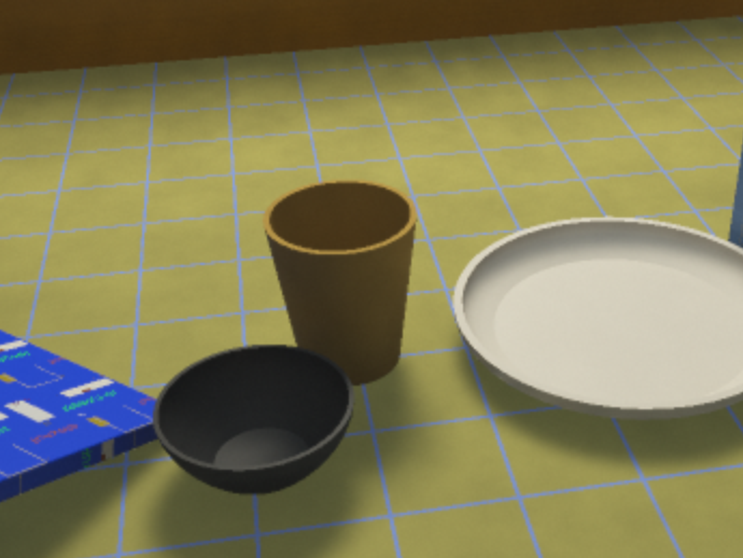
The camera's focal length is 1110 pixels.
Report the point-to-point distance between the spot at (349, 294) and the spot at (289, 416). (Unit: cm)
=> 6.7 cm
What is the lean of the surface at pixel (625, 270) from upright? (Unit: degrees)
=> 89°
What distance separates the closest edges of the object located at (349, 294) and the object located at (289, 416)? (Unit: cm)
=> 1.6 cm
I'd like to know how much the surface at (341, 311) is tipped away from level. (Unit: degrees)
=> 82°
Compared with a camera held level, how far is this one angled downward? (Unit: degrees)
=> 32°
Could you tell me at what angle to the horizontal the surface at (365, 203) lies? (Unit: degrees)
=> 82°
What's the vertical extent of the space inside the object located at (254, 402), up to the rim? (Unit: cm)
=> 3.3 cm
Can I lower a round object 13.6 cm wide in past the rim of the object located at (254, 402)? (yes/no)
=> no
